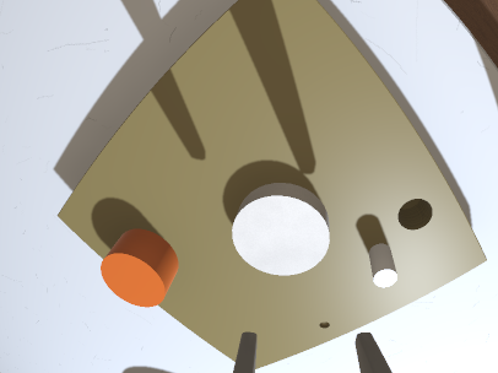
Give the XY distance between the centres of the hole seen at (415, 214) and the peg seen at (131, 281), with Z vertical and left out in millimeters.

174

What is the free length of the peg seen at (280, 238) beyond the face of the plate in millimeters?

14

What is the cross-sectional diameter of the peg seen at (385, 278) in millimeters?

14

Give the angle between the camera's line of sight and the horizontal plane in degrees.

61

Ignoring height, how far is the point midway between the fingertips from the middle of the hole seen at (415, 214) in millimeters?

66

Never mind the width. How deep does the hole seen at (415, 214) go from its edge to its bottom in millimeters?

24

